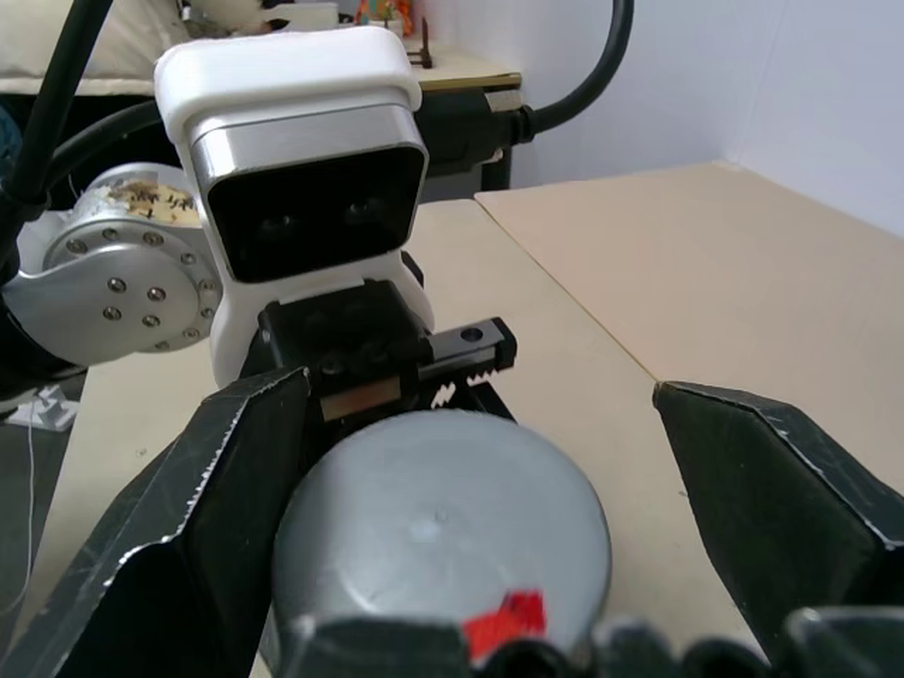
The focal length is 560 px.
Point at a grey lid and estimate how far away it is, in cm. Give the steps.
Position in the image: (438, 512)
Endpoints: (286, 510), (607, 539)
Apparent size = √((607 − 286)² + (539 − 510)²) = 322 px
Real size ≈ 4.6 cm
Depth = focal length × real size / apparent size = 560 × 4.6 / 322 = 8.0 cm
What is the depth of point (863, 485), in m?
0.061
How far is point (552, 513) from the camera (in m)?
0.081
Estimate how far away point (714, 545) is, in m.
0.083
